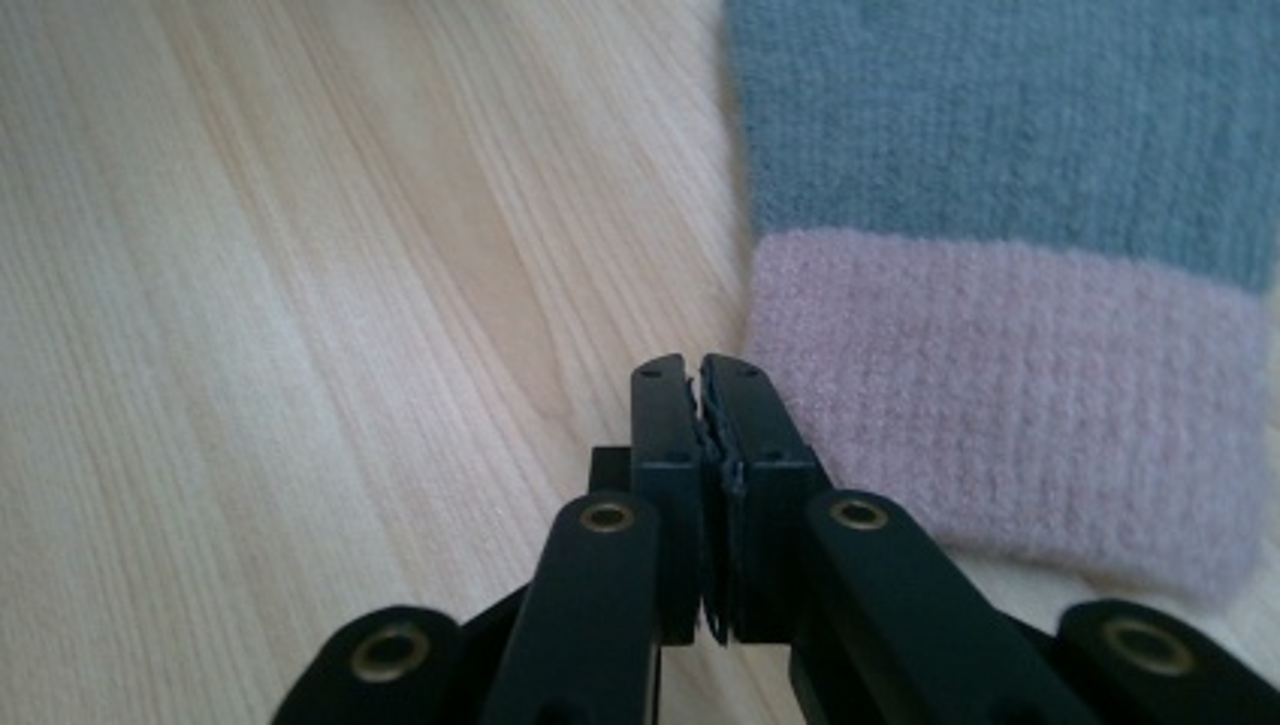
To fit around the pale pink ribbed cuff at (1024, 385), the fingers should spread 5 cm.
The pale pink ribbed cuff at (1024, 385) sits 10 cm from the camera.
